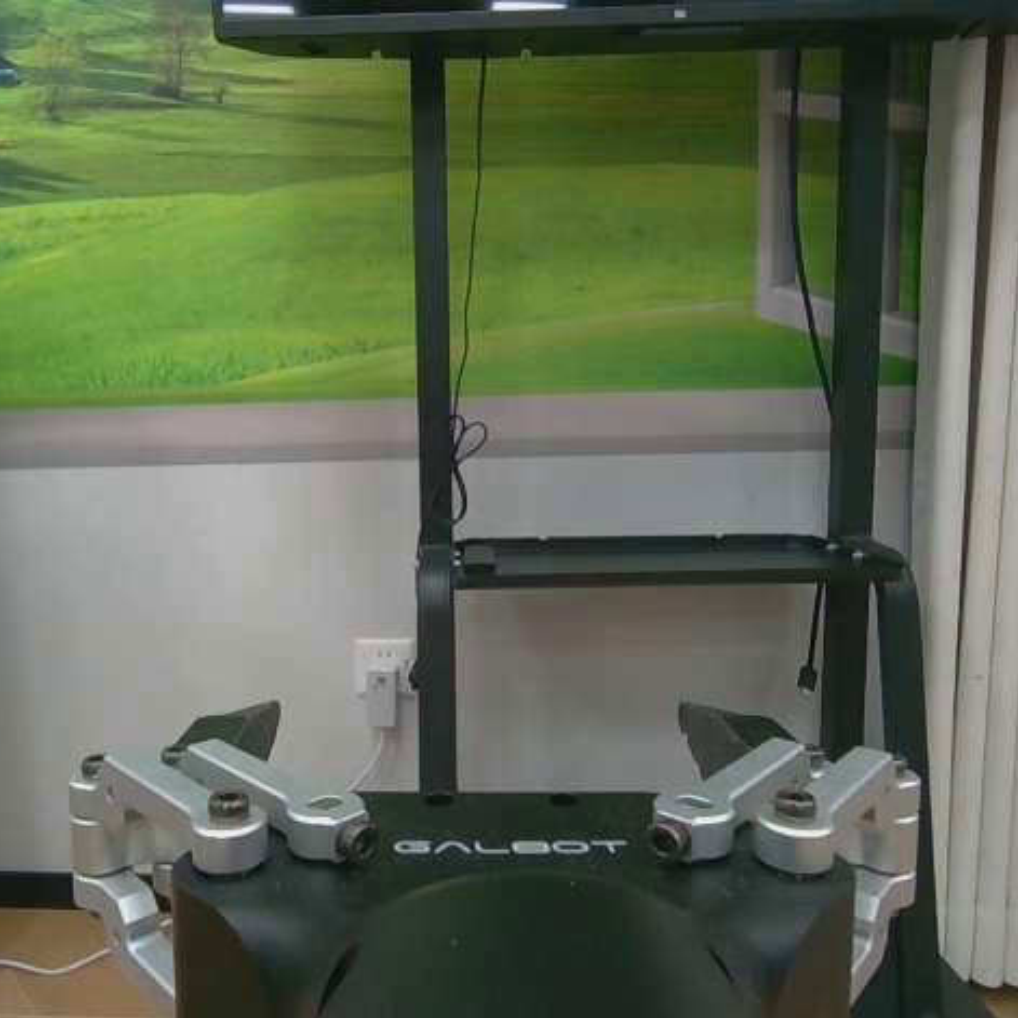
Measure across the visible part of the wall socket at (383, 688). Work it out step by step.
Real size ≈ 12.5 cm
Edges: (383, 638), (383, 727)
Size in pixels = 727 − 638 = 89 px
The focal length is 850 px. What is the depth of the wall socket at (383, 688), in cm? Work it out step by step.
Depth = focal length × real size / size in pixels = 850 × 12.5 / 89 = 119.4 cm
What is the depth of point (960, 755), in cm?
104.0
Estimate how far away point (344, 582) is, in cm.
121.9
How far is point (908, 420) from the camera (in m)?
1.131
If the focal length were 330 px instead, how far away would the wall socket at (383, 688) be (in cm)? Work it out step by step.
Depth = focal length × real size / size in pixels = 330 × 12.5 / 89 = 46.3 cm
